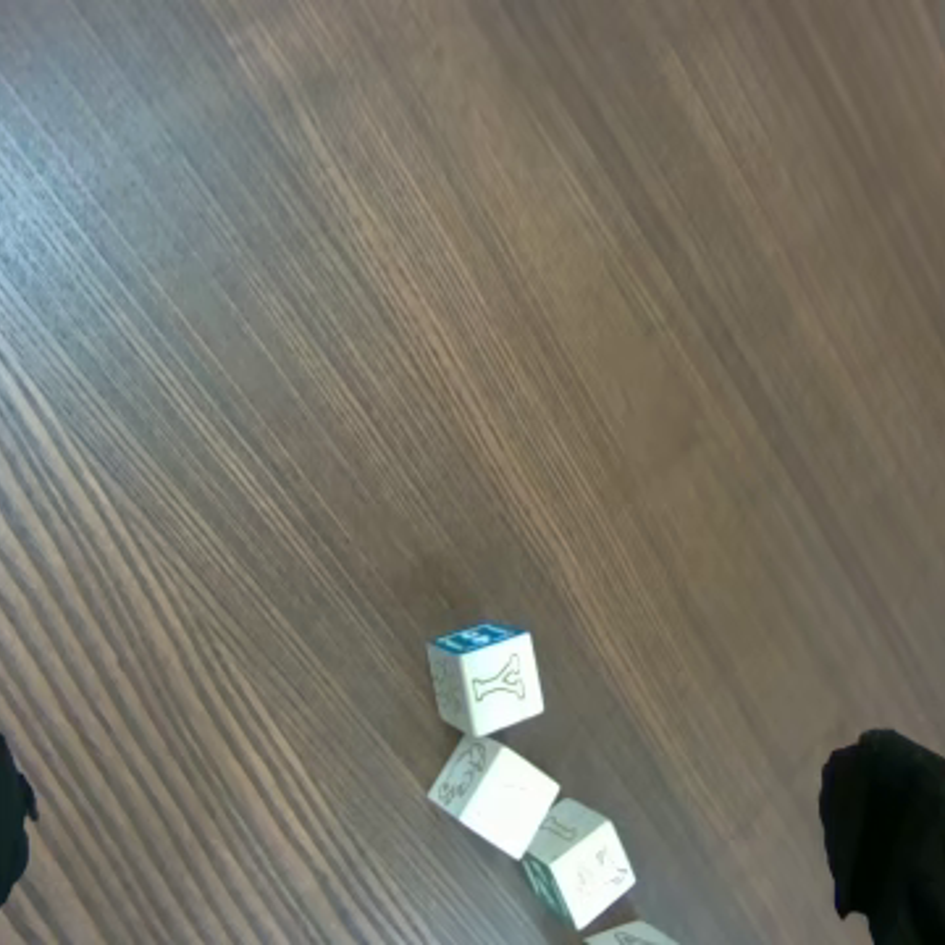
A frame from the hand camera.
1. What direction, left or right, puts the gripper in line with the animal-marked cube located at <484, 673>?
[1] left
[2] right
[2]
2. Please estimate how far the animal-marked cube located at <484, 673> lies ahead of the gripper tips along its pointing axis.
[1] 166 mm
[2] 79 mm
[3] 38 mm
[1]
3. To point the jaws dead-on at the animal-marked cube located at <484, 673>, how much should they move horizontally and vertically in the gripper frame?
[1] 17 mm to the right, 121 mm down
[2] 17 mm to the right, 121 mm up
[1]
